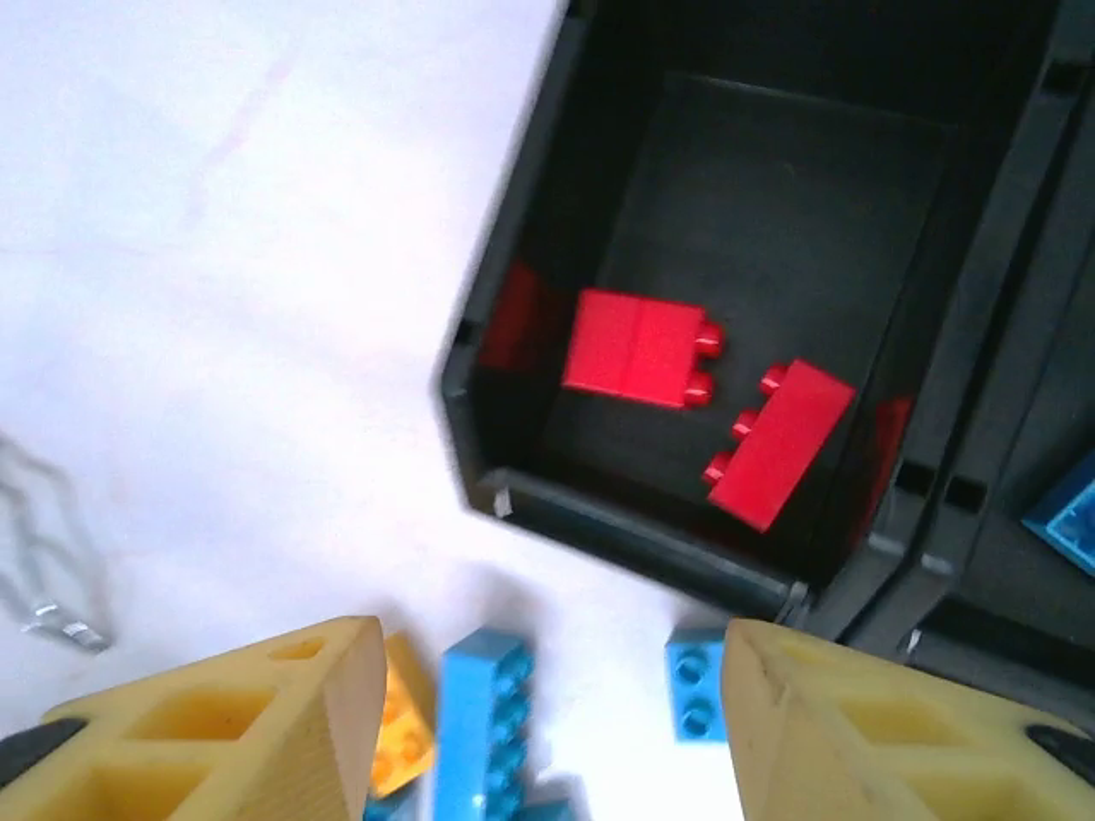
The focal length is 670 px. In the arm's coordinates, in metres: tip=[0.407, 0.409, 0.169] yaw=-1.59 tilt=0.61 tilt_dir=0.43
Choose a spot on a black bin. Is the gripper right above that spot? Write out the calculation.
Black bin: at (514, 505)
Going straight down, the gripper lands at: (658, 554)
Gap right in the picture ≈ -0.046 m
Gap up in the picture ≈ 0.013 m
Picture right, in the arm's axes = (cos(yaw), sin(yaw)) = (cos(-1.59), sin(-1.59)) = (-0.019, -1.000)
Picture up, in the arm's axes = (-sin(yaw), cos(yaw)) = (1.000, -0.019)
Move = gap right · picture right + gap up · picture up = -0.046 · (-0.019, -1.000) + 0.013 · (1.000, -0.019) = (0.014, 0.046) m
New position = tip + move = (0.407, 0.409) + (0.014, 0.046) = (0.421, 0.455) m
Distance to move = √(0.014² + 0.046²) = 0.048 m
Lined up (within 0.02 m)? 0.048 ≥ 0.02, so no
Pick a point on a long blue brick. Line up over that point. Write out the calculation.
Long blue brick: at (479, 727)
Going straight down, the gripper lands at: (658, 554)
Gap right in the picture ≈ -0.061 m
Gap up in the picture ≈ -0.061 m
Picture right, in the arm's axes = (cos(yaw), sin(yaw)) = (cos(-1.59), sin(-1.59)) = (-0.019, -1.000)
Picture up, in the arm's axes = (-sin(yaw), cos(yaw)) = (1.000, -0.019)
Move = gap right · picture right + gap up · picture up = -0.061 · (-0.019, -1.000) + (-0.061) · (1.000, -0.019) = (-0.060, 0.062) m
New position = tip + move = (0.407, 0.409) + (-0.060, 0.062) = (0.347, 0.471) m
Distance to move = √((-0.060)² + 0.062²) = 0.086 m
Lined up before moving (within 0.02 m)? 0.086 ≥ 0.02, so no
